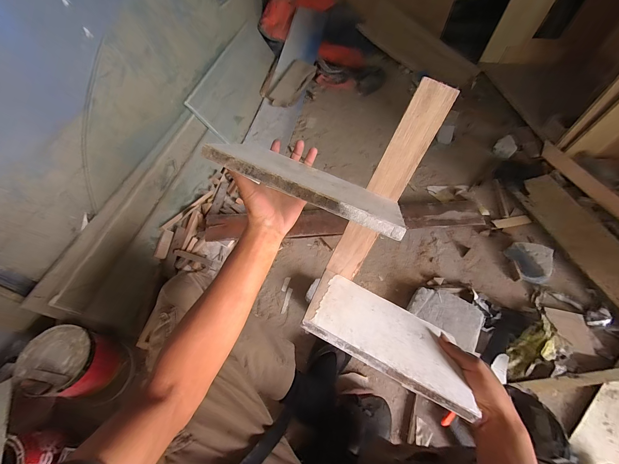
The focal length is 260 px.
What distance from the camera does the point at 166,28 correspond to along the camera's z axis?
1.003 metres

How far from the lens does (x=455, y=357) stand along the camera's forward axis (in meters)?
0.395

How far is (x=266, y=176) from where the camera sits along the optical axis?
0.978 feet

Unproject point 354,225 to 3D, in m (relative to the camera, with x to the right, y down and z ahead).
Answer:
(0.076, -0.012, 0.443)

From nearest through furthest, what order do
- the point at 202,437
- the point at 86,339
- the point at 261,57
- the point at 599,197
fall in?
the point at 202,437 → the point at 86,339 → the point at 599,197 → the point at 261,57

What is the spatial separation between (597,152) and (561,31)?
3.168 feet

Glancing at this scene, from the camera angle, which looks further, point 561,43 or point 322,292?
point 561,43

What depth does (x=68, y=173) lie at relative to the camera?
2.376 ft

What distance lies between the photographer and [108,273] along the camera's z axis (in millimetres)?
786

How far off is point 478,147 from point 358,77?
0.845 metres

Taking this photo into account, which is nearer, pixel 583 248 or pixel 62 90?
pixel 62 90

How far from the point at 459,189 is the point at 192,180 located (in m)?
1.133

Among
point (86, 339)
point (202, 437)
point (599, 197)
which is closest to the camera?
point (202, 437)

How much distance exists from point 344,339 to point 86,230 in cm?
81.1

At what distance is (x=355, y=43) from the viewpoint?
1.889m

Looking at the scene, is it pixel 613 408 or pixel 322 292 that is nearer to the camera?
pixel 322 292

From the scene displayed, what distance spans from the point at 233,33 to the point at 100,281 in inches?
53.73

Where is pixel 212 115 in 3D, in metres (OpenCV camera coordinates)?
(-0.449, -0.539, 1.223)

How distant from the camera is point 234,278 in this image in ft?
1.207

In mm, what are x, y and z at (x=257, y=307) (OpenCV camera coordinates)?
(-169, 247, 864)

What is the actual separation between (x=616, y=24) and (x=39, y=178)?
2.747 m

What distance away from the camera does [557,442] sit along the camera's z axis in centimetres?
56.0

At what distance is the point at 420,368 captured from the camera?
0.354 m
